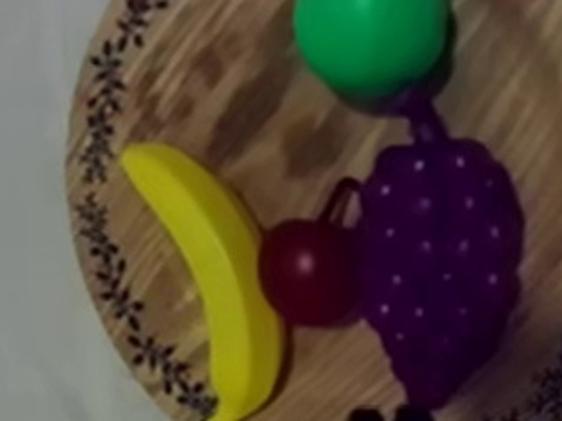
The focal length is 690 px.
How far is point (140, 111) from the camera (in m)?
0.357
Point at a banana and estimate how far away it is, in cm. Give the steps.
Pixel: (200, 211)
Endpoints: (176, 151), (256, 410)
Size in the image = sqrt((256 - 176)^2 + (410 - 151)^2) = 271 px
Real size: about 13.5 cm
Distance = focal length * real size / size in the image = 690 * 13.5 / 271 = 34.4 cm
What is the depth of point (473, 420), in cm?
31.7
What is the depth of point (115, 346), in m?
0.381
